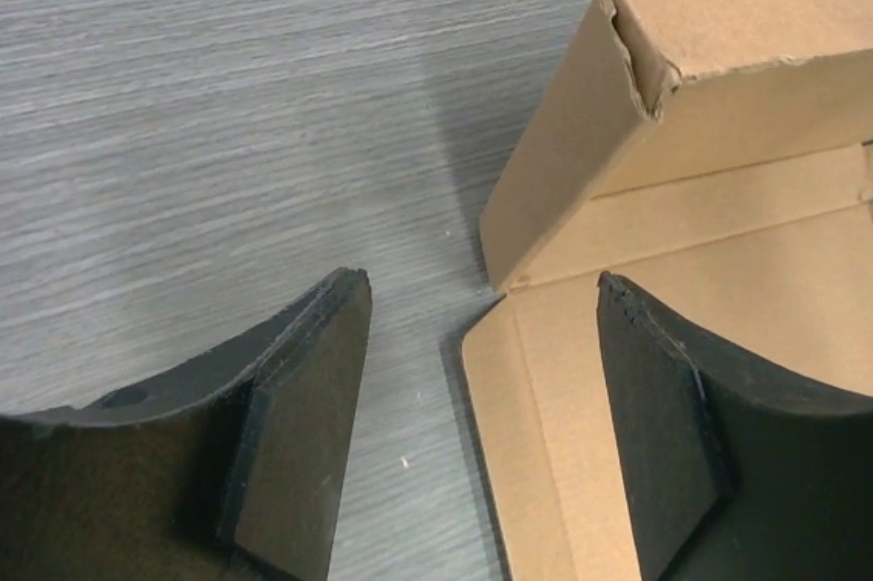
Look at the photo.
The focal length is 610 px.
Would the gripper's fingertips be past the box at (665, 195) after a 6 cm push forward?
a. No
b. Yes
a.
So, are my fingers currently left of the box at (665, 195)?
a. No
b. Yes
b.
